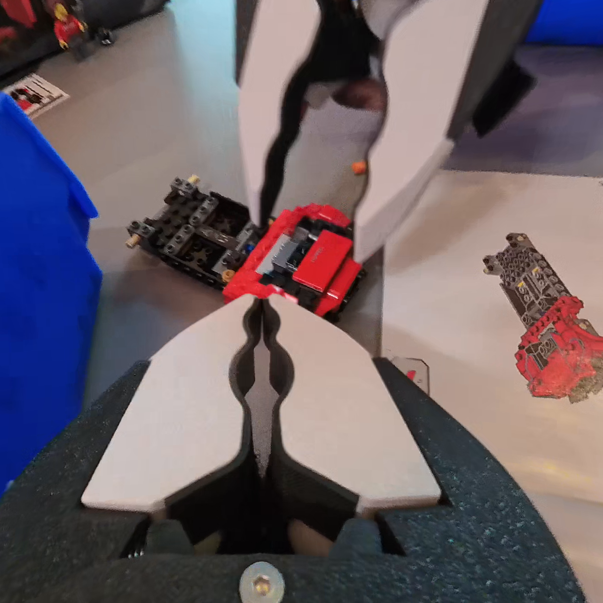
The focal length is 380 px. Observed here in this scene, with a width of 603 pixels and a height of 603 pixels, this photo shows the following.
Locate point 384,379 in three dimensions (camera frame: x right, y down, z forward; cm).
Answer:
(1.9, 1.9, 9.0)

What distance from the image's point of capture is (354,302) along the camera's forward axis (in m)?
0.205

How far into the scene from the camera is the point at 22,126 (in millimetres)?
129

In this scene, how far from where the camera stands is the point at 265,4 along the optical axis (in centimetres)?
14.5

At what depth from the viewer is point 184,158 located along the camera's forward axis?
10.33 inches

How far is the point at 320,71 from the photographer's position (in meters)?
0.160

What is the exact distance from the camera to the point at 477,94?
12.9 cm

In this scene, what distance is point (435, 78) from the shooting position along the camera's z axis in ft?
0.431

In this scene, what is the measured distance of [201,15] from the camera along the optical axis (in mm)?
358

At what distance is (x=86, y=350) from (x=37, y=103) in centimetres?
24.4

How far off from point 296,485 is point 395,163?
0.117 metres

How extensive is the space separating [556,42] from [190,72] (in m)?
0.278

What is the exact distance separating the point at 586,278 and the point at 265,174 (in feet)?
0.565

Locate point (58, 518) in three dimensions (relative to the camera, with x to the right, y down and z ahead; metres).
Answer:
(-0.040, 0.036, 0.056)

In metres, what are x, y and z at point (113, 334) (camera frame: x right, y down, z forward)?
(-0.102, 0.018, 0.194)

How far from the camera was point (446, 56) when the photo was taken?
0.129m
